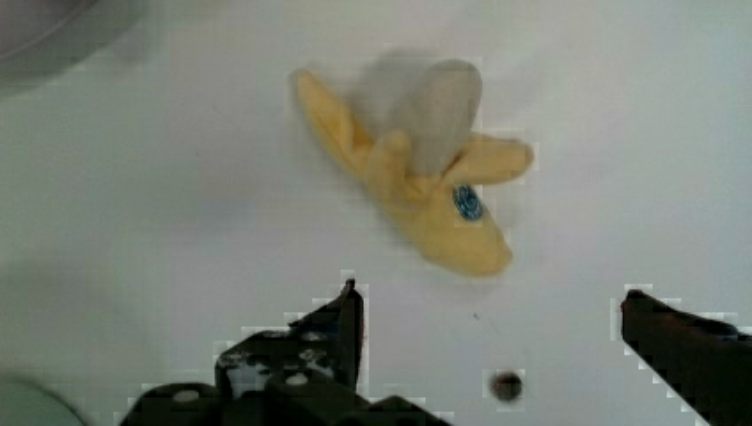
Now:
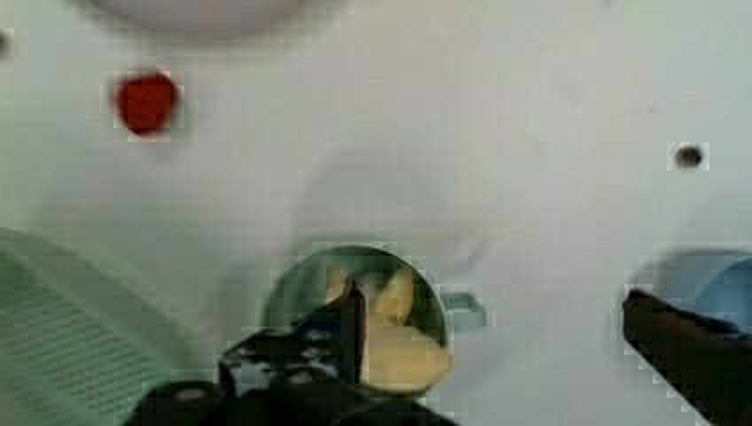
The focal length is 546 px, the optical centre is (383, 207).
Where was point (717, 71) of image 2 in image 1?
out of view
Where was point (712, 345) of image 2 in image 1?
on the gripper
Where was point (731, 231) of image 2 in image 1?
out of view
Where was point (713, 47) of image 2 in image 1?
out of view
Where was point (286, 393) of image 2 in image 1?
on the gripper
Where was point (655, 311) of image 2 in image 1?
on the gripper
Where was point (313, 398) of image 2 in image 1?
on the gripper
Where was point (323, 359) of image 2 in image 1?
on the gripper
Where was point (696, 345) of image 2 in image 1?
on the gripper
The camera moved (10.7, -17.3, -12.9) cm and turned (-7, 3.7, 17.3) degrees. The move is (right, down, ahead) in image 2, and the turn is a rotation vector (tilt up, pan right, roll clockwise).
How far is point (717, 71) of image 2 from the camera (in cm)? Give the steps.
In image 1: out of view, so can't triangulate
Depth by eye ≈ 39.6 cm
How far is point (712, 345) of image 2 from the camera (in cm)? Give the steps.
In image 1: it moves with the camera, so can't triangulate
Depth by eye ≈ 12.7 cm
